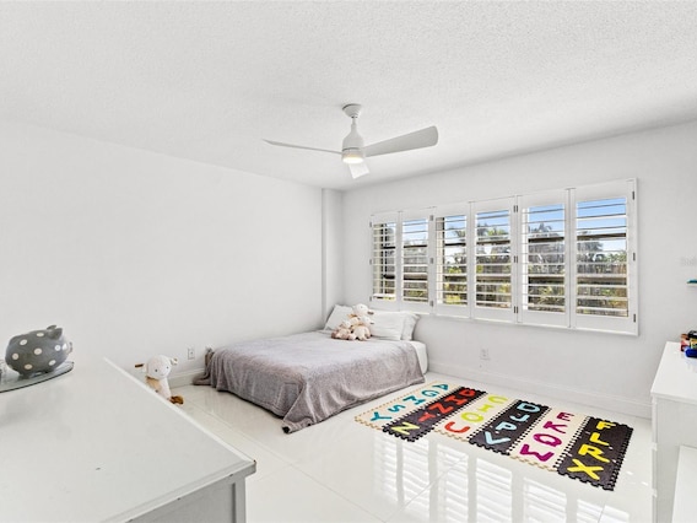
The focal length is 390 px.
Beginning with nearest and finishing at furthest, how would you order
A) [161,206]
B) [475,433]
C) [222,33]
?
[222,33]
[475,433]
[161,206]

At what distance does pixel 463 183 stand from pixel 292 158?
1931 millimetres

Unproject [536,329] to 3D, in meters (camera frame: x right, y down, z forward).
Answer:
(1.86, 0.68, 3.95)

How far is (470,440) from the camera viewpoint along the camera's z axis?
116 inches

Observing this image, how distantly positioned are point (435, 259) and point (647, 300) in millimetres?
1983

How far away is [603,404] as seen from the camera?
3.58 meters

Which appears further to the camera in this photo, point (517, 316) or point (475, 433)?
point (517, 316)

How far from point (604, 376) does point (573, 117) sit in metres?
2.27

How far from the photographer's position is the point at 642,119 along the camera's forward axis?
10.2 ft

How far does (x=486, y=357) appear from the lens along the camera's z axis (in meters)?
4.27

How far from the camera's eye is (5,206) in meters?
2.97

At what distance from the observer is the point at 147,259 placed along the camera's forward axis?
377cm

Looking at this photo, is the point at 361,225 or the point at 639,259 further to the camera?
the point at 361,225

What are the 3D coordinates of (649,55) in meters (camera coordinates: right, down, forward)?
(1.62, -1.11, 2.18)

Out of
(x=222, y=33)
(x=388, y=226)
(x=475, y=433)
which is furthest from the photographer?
(x=388, y=226)

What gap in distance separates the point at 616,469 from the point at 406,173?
335 centimetres

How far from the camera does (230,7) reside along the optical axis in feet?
5.61

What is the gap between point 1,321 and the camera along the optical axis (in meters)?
2.95

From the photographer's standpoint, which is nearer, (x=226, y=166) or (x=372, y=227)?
(x=226, y=166)

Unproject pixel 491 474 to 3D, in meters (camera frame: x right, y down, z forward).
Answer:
(0.90, 1.35, 2.50)

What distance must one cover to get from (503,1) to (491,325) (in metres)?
3.23

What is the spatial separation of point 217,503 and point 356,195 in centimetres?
500

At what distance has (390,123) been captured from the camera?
3.03 m
